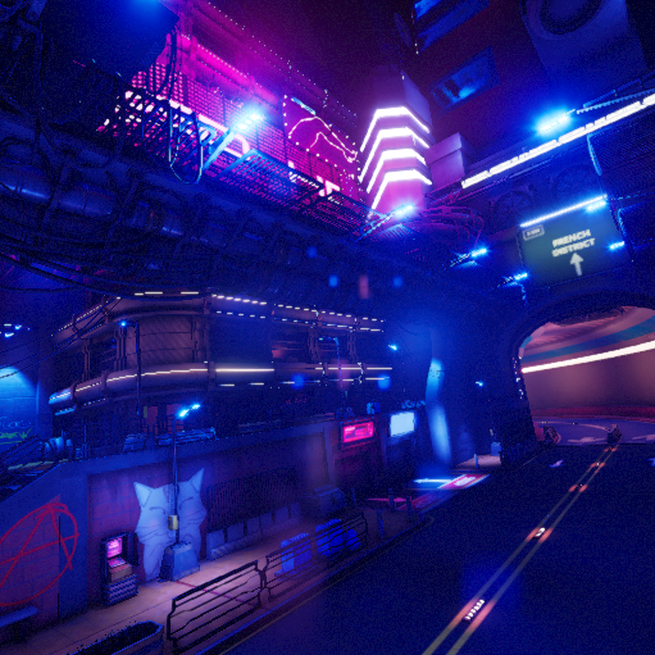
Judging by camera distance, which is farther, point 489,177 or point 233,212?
point 489,177

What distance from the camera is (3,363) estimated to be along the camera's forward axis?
98.1ft

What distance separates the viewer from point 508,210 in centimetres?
3697

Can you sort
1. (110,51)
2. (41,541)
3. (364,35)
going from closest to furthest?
(41,541) → (110,51) → (364,35)

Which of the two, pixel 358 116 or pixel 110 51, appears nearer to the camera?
pixel 110 51

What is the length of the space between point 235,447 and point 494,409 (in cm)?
2326

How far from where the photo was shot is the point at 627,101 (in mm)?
29846

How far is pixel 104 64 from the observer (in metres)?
16.1

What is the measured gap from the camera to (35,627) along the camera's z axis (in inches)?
512

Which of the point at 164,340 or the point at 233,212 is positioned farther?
the point at 164,340

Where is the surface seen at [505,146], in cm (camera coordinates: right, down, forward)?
(1966, -1983, 4356)

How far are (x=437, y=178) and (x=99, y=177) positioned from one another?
36898 mm

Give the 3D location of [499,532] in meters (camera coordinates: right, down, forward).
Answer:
(6.79, 8.04, 15.72)

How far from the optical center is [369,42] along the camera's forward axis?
175 ft

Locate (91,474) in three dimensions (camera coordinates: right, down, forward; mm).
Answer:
(-8238, 5191, 15124)

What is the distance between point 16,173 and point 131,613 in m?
12.7

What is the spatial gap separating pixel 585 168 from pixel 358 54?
36312 mm

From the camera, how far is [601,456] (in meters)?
27.3

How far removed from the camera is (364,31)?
53.2 m

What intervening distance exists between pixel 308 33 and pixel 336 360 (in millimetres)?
62923

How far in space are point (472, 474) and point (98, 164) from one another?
26944 mm

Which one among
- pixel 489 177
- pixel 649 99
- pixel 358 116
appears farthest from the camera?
pixel 358 116

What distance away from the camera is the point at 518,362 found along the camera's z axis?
1486 inches
